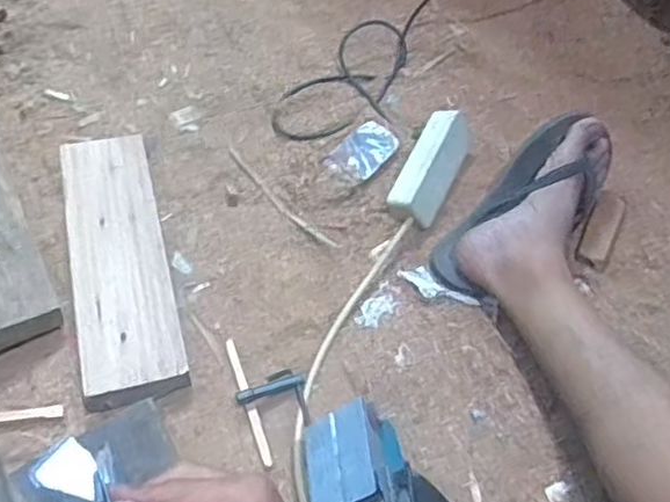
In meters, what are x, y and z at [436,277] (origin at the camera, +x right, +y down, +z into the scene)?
(0.121, 0.031, 0.828)

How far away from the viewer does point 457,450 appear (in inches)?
28.43

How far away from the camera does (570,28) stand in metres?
1.054

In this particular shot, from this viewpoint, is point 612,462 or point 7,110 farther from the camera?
point 7,110

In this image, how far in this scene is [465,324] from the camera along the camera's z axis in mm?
800

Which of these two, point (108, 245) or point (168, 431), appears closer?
point (168, 431)

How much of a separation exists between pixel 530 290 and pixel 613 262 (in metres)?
0.162

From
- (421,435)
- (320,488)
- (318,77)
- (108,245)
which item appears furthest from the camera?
(318,77)

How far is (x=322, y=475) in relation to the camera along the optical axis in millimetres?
626

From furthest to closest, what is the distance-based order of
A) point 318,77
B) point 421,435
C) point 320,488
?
point 318,77 > point 421,435 > point 320,488

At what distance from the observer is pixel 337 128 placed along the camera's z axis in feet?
3.207

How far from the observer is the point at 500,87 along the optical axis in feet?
3.299

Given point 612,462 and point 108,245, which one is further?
point 108,245

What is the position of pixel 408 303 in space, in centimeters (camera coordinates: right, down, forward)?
(8.7, 6.1, 81.8)

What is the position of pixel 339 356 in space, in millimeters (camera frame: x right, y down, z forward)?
(4, 118, 782)

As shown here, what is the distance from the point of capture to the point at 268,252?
33.96 inches

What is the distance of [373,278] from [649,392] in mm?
329

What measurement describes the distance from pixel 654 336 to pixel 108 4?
1035 mm

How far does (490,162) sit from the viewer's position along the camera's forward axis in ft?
3.014

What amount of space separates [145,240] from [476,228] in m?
0.400

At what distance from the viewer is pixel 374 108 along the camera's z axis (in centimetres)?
99.7

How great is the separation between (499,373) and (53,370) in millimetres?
495

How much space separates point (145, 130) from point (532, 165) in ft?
1.802
